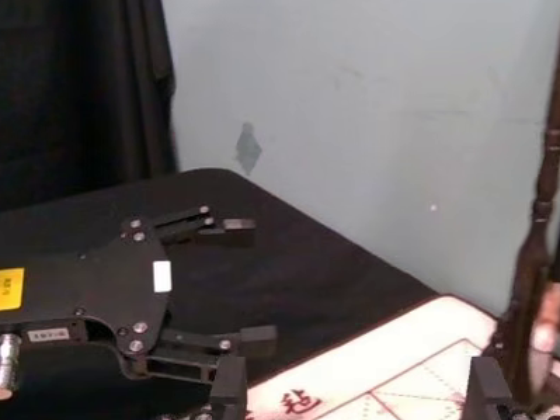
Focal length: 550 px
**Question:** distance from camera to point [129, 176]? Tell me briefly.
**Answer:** 90.7 centimetres from the camera.

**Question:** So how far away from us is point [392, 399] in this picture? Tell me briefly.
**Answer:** 38.2 centimetres.

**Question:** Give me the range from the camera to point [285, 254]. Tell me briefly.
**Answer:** 57.4 centimetres or so.

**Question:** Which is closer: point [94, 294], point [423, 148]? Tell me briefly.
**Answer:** That would be point [94, 294].

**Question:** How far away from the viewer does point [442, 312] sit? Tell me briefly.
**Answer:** Somewhere near 46.5 centimetres.

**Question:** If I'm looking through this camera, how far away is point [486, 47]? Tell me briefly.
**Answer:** About 40.4 centimetres.

